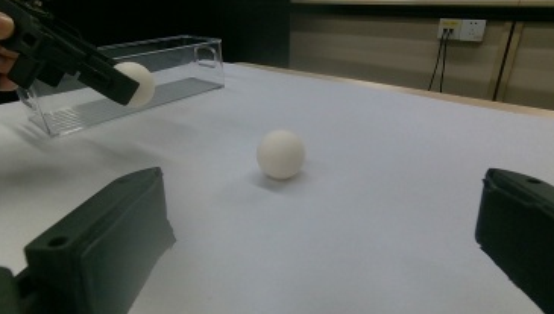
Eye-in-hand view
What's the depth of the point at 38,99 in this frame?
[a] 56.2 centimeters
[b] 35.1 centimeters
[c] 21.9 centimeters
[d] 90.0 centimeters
b
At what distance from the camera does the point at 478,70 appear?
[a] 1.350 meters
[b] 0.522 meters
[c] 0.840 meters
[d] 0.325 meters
a
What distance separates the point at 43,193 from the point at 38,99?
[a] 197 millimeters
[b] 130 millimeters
b
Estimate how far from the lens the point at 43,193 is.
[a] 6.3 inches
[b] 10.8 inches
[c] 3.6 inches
b
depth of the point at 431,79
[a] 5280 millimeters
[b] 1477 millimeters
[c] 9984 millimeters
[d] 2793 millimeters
b
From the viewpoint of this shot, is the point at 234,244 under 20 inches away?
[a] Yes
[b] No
a
